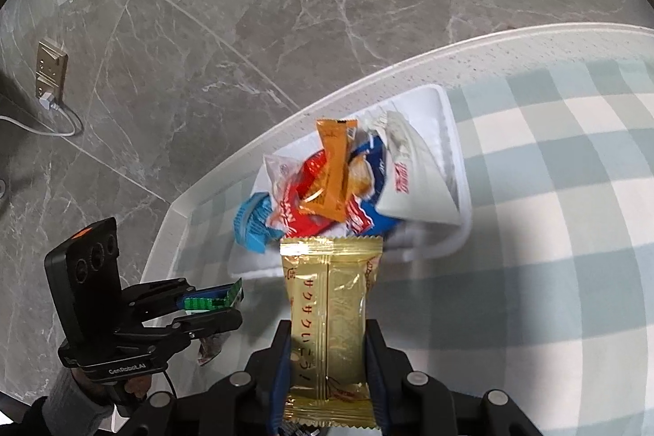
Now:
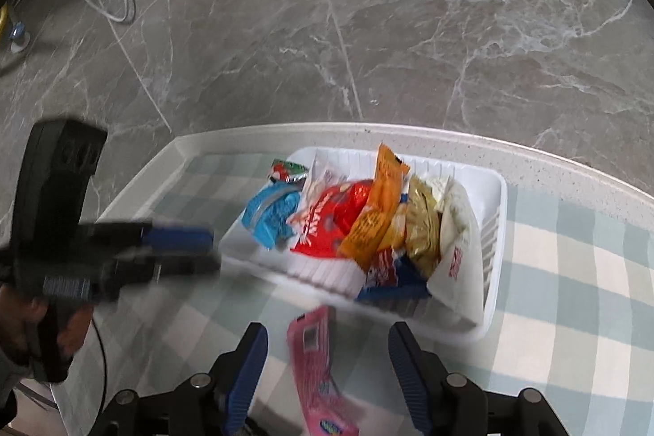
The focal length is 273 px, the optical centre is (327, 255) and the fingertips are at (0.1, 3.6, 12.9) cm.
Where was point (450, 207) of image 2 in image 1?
[389, 134]
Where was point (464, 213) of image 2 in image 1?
[400, 131]
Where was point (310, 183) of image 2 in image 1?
[271, 183]
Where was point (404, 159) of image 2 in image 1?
[348, 119]
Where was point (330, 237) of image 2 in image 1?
[305, 215]
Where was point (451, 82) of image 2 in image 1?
[343, 33]
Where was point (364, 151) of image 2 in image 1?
[315, 132]
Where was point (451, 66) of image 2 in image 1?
[333, 20]
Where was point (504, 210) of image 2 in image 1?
[449, 111]
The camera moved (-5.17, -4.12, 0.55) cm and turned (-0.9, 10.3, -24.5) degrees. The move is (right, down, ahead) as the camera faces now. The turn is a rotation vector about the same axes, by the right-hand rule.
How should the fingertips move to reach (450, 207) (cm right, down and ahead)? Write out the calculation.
In image 1: (389, 134)
Lens distortion: small
Without the rotation = (389, 134) rotated by (0.9, -10.3, 24.5) degrees = (384, 159)
Parallax in x = 384 - 450 = -66 px
Pixels from centre = 384 - 327 = 57 px
Depth = (focal length * move right - pixels from centre * move ahead) / parallax = (273 * (-5.17) - 57 * 0.55) / (-66) = (-1411.41 - 31.35) / (-66) = -1442.76 / (-66) = 21.9 cm
Right of the camera ≈ 10.8 cm
Down from the camera ≈ -4.2 cm
Offset = (right, down, depth) - fingertips = (10.8, -4.2, 21.9) - (0.1, 3.6, 12.9) = (10.7, -7.8, 9.0) cm
If I closed now, would that point be between the fingertips? no
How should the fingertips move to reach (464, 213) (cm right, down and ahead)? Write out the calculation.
In image 1: (400, 131)
Lens distortion: large, but it has little effect on this depth
Without the rotation = (400, 131) rotated by (0.9, -10.3, 24.5) degrees = (394, 162)
Parallax in x = 394 - 464 = -70 px
Pixels from centre = 394 - 327 = 67 px
Depth = (focal length * move right - pixels from centre * move ahead) / parallax = (273 * (-5.17) - 67 * 0.55) / (-70) = (-1411.41 - 36.85) / (-70) = -1448.26 / (-70) = 20.7 cm
Right of the camera ≈ 11.6 cm
Down from the camera ≈ -3.5 cm
Offset = (right, down, depth) - fingertips = (11.6, -3.5, 20.7) - (0.1, 3.6, 12.9) = (11.5, -7.1, 7.8) cm
If I closed now, would that point be between the fingertips? no
